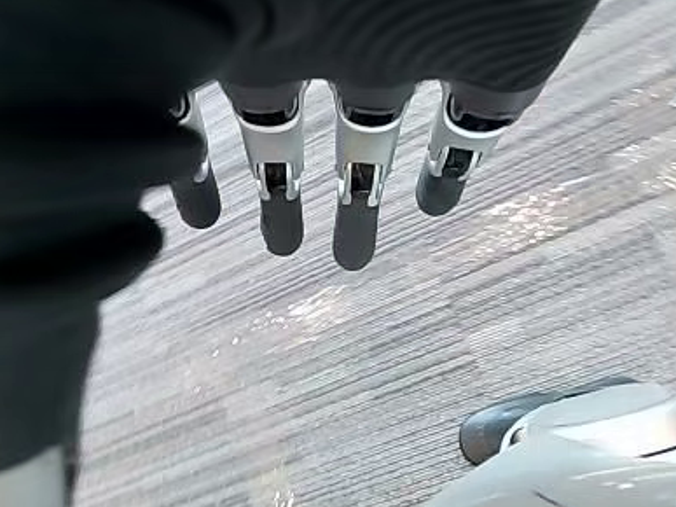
1. How far is pixel (49, 385) from where the picture was taken? Reply in plain English.
About 2 inches from the camera.
2. How far is pixel (96, 191) from where the picture was taken? Reply in plain English.
About 2 inches from the camera.
3. How far is pixel (671, 198) from where the picture was taken? Reply in plain English.
About 20 inches from the camera.
4. How far is pixel (240, 458) from where the picture was taken? Reply in plain English.
About 24 inches from the camera.
5. How far is pixel (353, 231) from where the picture was taken? Reply in plain English.
About 7 inches from the camera.
